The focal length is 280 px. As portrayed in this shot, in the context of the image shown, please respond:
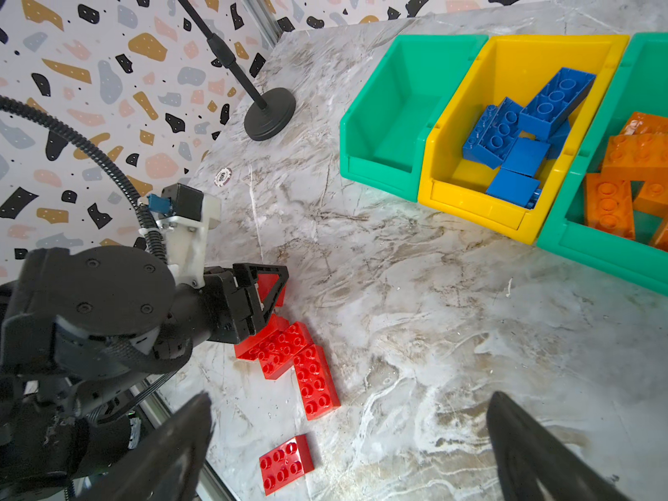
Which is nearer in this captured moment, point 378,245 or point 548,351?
point 548,351

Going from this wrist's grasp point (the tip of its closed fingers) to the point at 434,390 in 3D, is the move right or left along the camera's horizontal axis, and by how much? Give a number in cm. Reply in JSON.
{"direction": "right", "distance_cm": 9.0}

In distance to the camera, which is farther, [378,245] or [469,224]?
[378,245]

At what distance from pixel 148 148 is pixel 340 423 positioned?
61.9 centimetres

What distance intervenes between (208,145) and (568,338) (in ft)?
2.448

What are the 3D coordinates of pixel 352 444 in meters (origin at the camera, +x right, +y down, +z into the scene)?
(0.019, 0.179, 0.279)

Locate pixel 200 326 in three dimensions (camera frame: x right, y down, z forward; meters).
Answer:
(-0.120, 0.064, 0.260)

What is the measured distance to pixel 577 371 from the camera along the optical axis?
0.221m

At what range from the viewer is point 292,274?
393 mm

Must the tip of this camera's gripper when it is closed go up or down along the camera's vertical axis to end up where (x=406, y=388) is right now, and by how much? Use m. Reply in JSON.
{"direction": "down", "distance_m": 0.078}

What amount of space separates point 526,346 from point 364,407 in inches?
6.44

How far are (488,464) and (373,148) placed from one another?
0.352 meters

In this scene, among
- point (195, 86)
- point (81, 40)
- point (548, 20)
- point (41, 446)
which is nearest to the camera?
point (41, 446)

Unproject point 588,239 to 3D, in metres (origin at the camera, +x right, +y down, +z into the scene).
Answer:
(0.205, -0.009, 0.214)

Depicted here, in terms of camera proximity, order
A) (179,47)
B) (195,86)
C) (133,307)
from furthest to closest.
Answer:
(195,86) > (179,47) > (133,307)

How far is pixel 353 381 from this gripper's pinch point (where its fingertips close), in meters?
0.222

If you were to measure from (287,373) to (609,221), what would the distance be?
35.7 centimetres

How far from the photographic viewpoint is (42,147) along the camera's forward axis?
494mm

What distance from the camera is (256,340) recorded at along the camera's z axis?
33.9 cm

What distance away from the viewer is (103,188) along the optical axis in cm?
57.0

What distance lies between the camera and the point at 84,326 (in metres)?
0.151

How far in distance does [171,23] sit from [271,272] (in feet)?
1.864

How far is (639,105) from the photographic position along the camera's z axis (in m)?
0.249

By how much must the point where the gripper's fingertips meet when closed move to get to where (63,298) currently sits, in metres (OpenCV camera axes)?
(-0.144, -0.027, 0.056)

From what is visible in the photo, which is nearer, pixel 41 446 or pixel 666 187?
pixel 666 187

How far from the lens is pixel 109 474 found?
6.5 centimetres

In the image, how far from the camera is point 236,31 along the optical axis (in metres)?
0.662
